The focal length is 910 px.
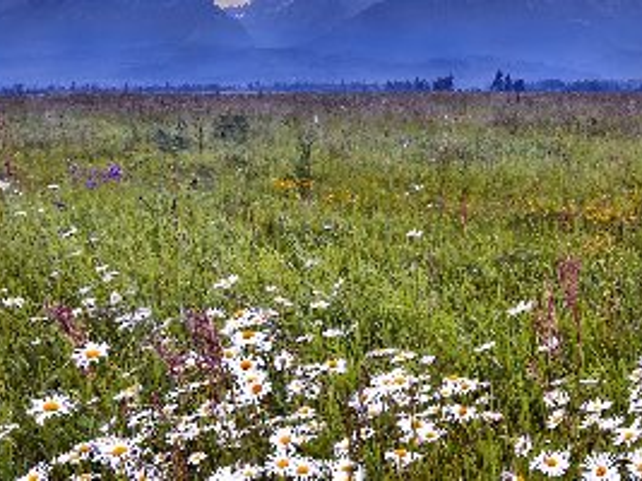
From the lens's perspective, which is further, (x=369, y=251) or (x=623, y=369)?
(x=369, y=251)

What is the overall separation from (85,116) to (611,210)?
22675 mm

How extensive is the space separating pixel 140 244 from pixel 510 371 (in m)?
4.21

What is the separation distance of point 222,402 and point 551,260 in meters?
3.60

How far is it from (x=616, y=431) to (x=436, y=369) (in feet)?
3.98

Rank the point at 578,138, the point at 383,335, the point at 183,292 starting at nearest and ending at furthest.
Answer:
the point at 383,335
the point at 183,292
the point at 578,138

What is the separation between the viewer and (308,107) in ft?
106

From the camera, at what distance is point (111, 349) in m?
4.88

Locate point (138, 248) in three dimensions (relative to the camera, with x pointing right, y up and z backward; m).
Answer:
(-1.44, -0.07, -7.43)

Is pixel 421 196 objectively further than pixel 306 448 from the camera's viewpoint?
Yes

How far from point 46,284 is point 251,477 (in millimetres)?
3508

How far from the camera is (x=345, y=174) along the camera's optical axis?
1245cm

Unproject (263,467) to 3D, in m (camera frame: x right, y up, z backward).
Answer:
(-0.19, -0.77, -3.12)

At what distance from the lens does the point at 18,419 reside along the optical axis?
4202mm

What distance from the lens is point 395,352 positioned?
13.8ft

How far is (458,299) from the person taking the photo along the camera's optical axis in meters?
5.31

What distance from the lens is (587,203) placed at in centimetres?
923

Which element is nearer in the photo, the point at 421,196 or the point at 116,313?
the point at 116,313

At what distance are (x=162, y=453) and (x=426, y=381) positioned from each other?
1.21 m

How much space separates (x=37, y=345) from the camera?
497 centimetres

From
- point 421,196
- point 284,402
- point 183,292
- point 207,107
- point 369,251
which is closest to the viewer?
point 284,402

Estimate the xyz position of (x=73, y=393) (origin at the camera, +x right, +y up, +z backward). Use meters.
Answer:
(-1.11, -0.69, -4.26)

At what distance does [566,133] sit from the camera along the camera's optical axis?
61.8ft
